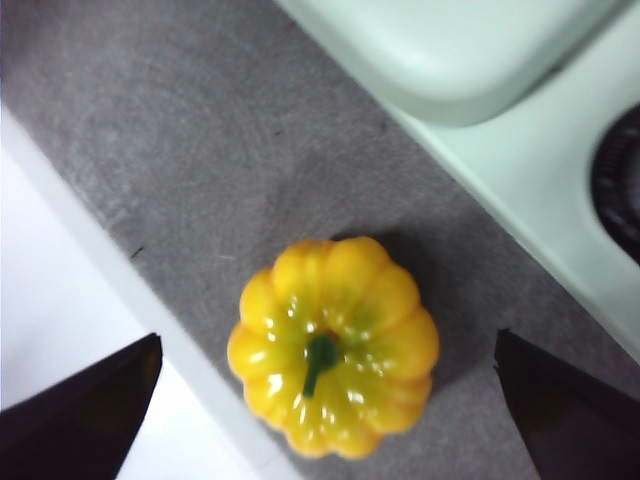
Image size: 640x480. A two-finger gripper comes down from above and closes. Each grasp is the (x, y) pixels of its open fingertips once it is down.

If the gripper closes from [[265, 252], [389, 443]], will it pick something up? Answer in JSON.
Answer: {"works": true}

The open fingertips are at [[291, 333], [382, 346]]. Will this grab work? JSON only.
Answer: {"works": false, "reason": "too_narrow"}

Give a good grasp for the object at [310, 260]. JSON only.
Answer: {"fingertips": [[266, 253], [413, 429]]}

